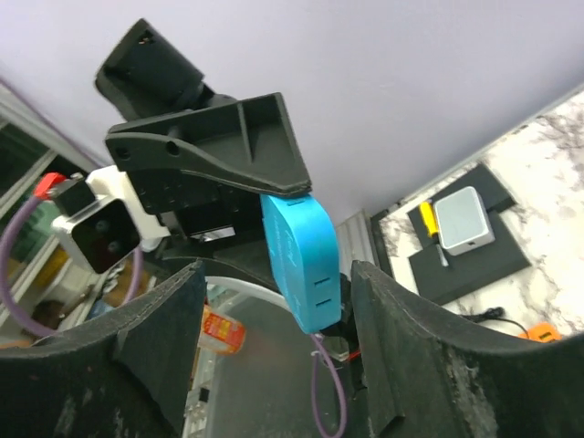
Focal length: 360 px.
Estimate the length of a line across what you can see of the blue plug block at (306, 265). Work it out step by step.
True span ≈ 6.0 cm
Opposite edges: (294, 198), (318, 331)
Apparent span = √((318 − 294)² + (331 − 198)²) = 135 px
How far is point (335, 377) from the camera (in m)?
0.576
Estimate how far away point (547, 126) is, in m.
0.595
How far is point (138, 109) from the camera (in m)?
0.258
